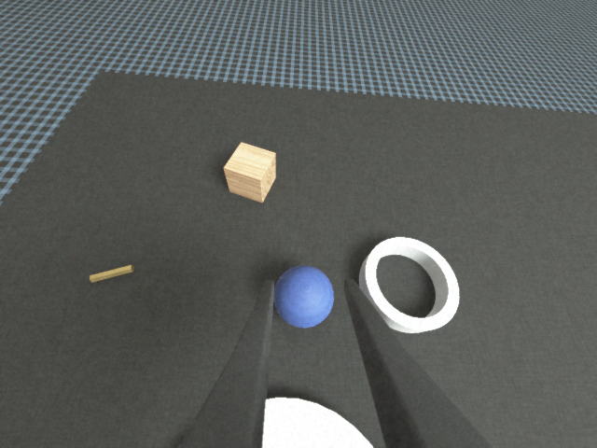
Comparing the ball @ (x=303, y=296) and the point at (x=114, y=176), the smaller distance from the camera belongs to the ball @ (x=303, y=296).
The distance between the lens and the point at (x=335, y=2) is 213.5 cm.
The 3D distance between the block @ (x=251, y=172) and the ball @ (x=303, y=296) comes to 15.3 cm.
